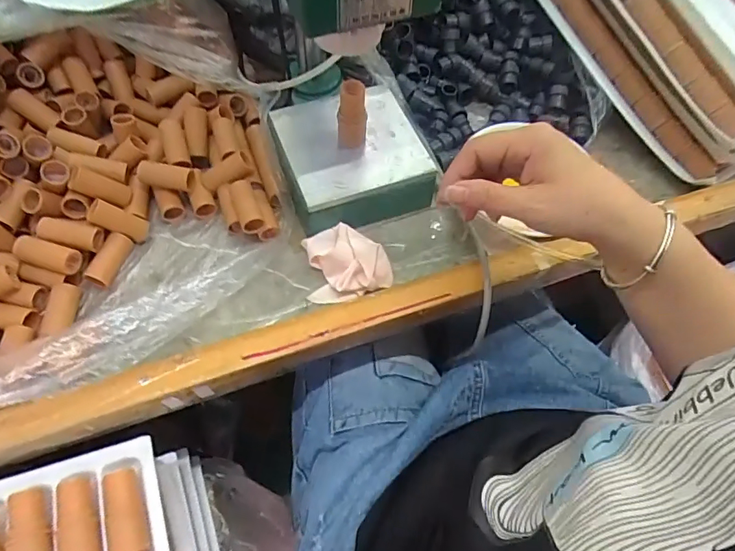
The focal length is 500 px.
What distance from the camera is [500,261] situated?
0.430 m

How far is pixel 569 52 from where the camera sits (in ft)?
1.733

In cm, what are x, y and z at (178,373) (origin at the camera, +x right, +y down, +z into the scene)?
(-14.0, 7.3, 36.6)

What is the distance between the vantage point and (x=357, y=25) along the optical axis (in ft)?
1.015

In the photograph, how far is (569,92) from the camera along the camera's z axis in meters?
0.523

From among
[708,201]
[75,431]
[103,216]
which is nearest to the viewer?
[75,431]

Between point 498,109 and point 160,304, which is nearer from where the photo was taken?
point 160,304

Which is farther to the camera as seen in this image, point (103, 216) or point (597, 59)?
point (597, 59)

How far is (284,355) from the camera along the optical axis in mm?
379

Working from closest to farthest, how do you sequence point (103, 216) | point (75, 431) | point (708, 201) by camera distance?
point (75, 431) → point (103, 216) → point (708, 201)

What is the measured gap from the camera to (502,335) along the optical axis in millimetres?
528

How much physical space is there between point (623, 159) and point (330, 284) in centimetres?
35.0

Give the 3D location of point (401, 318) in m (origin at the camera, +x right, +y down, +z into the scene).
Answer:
(0.027, 0.035, 0.402)

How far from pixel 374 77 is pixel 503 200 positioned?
245mm

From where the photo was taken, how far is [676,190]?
494mm

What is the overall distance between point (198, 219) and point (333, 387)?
0.656ft

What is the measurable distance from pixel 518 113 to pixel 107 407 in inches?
18.65

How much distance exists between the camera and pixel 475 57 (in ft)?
1.776

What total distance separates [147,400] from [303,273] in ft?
0.529

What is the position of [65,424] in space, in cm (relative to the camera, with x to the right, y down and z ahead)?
(-21.1, 10.4, 34.7)

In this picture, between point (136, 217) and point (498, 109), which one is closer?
point (136, 217)

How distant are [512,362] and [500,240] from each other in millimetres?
137

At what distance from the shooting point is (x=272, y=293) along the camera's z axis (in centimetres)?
42.7
